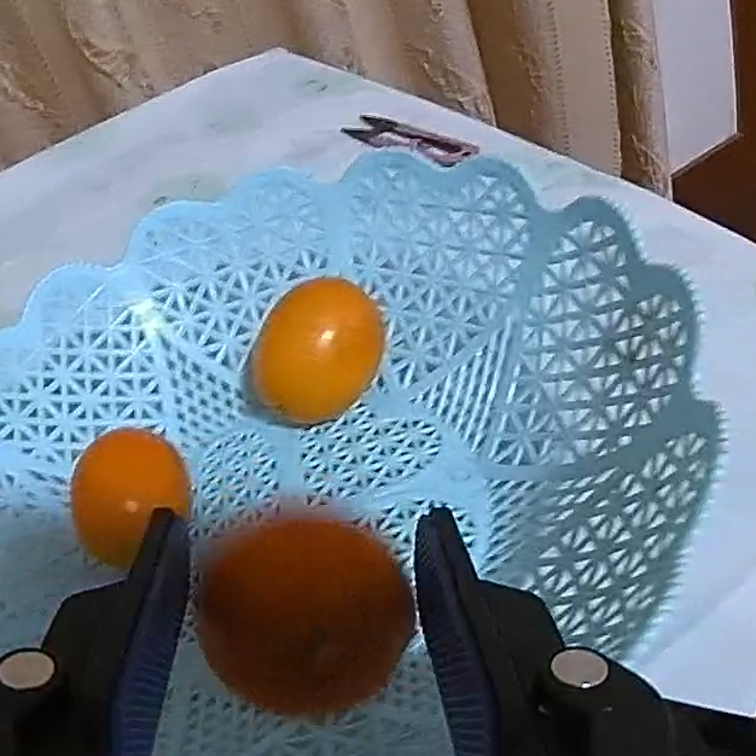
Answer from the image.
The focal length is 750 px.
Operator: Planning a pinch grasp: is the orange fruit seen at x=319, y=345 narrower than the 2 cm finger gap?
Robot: No.
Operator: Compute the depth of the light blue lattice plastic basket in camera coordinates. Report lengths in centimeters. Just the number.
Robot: 19.1
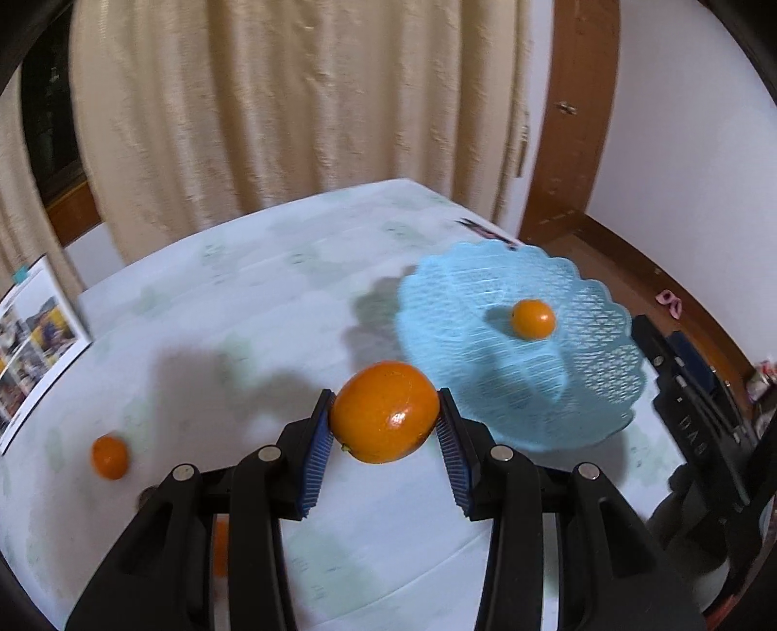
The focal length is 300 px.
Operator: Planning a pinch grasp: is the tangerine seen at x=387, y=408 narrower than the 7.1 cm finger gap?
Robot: Yes.
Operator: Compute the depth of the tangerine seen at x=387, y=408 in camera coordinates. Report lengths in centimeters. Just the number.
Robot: 9.7
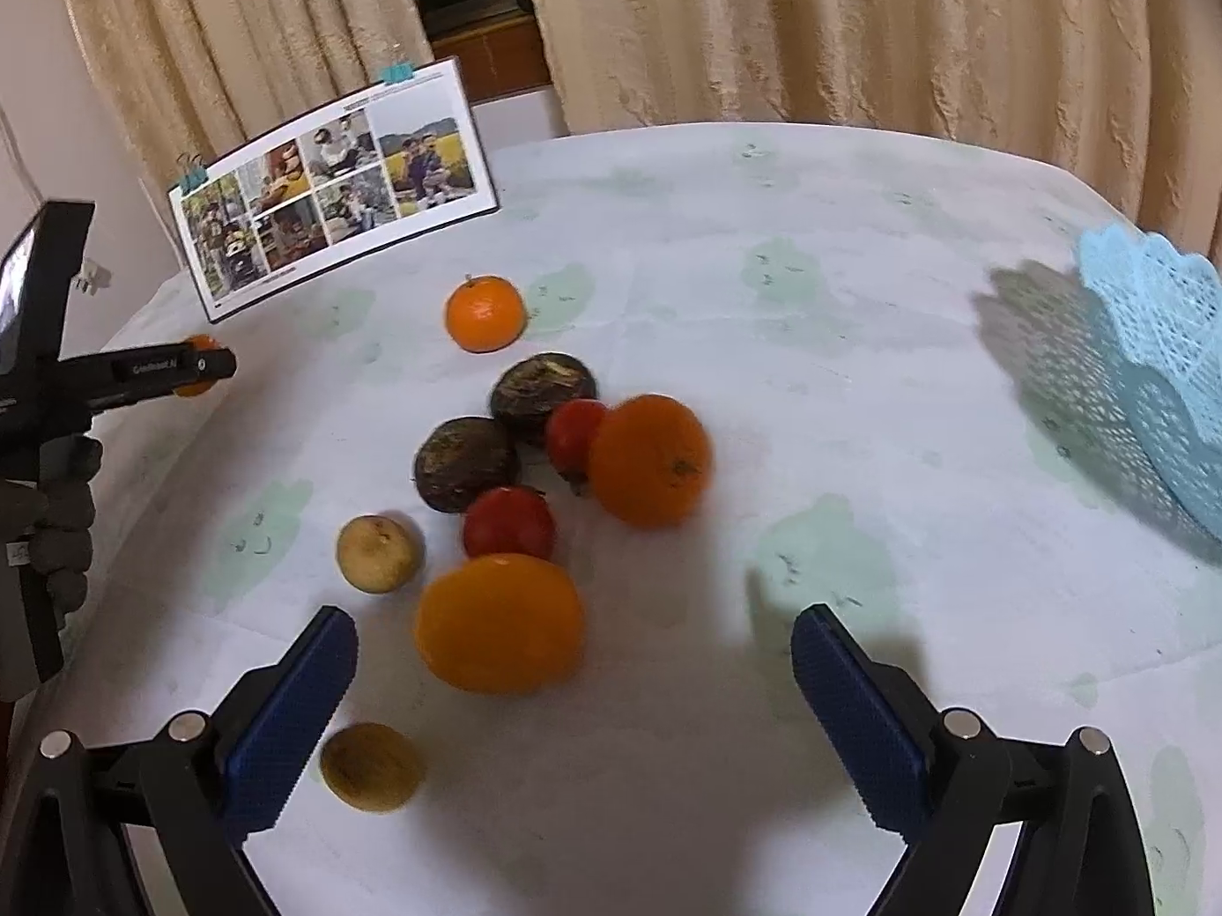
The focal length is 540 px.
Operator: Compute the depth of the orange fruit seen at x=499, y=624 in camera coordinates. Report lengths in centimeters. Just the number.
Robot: 12.4
